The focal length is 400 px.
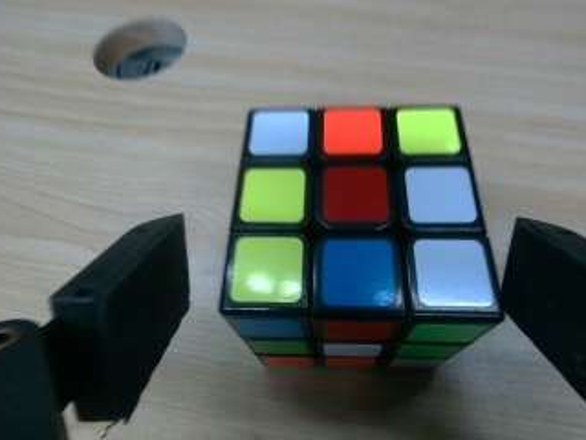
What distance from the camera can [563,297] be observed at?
0.075 m

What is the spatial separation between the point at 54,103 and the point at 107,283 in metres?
0.169

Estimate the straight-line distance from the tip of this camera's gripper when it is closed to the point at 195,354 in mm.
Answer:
61

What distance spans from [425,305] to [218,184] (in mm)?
108

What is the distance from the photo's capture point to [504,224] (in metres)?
0.143

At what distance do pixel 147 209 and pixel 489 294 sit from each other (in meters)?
0.129

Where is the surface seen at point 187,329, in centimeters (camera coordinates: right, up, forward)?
(-3.5, -3.7, 13.5)

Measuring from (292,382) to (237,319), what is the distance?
5.3 centimetres

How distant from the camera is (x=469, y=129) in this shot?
16.6cm

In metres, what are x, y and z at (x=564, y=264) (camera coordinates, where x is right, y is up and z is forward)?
(0.052, -0.009, 0.074)

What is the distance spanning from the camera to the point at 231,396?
0.123m

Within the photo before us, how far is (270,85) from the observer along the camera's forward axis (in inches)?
7.44

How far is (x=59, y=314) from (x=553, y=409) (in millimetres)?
130

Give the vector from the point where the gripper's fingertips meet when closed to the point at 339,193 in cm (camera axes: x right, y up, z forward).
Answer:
(-0.2, 1.2, -2.2)

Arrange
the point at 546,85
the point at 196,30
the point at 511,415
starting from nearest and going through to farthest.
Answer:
the point at 511,415 → the point at 546,85 → the point at 196,30

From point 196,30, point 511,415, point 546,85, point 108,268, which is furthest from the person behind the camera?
point 196,30

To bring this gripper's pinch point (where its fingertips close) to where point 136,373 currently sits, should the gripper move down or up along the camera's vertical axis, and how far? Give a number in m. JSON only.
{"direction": "down", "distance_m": 0.022}

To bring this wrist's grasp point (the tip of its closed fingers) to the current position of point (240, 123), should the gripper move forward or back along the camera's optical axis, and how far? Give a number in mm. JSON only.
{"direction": "forward", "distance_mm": 66}

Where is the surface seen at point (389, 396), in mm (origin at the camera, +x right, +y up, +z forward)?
(29, -53, 119)

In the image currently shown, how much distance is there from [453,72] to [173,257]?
15.8 centimetres

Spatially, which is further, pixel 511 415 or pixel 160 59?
pixel 160 59

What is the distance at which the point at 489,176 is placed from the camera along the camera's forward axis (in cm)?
15.3

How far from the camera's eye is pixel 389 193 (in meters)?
0.089

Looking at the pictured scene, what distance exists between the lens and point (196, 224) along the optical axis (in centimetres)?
15.5

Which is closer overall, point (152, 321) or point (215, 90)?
point (152, 321)

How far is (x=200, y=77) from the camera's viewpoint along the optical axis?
19.6cm

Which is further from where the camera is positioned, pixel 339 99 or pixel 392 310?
pixel 339 99
